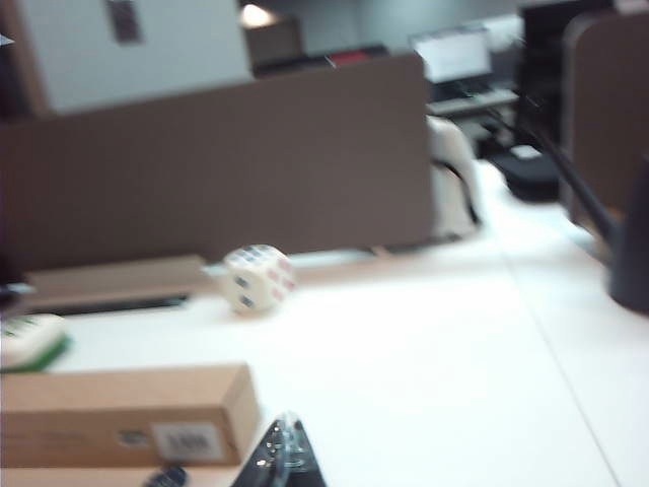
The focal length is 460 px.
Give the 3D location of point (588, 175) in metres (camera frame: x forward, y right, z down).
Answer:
(0.680, 0.379, -0.098)

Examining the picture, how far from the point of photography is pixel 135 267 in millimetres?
844

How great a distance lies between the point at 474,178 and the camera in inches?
31.89

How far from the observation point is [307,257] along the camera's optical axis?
878mm

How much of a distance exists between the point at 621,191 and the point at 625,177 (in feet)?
0.070

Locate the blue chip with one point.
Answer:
[164,477]

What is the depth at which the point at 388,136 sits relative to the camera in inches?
28.49

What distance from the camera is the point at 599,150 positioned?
0.665 meters

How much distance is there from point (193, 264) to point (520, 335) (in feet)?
1.816

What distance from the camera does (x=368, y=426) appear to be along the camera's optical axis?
0.428 m

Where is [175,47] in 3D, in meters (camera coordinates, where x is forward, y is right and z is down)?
(1.996, -0.665, -0.839)

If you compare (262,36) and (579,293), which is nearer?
(579,293)

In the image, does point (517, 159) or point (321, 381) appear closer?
point (321, 381)

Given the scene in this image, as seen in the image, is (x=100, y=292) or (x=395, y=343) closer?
(x=395, y=343)

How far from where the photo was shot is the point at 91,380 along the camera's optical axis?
18.10 inches

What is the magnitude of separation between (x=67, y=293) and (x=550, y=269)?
846mm

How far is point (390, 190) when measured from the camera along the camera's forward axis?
757 mm

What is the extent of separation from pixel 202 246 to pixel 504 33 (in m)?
3.178
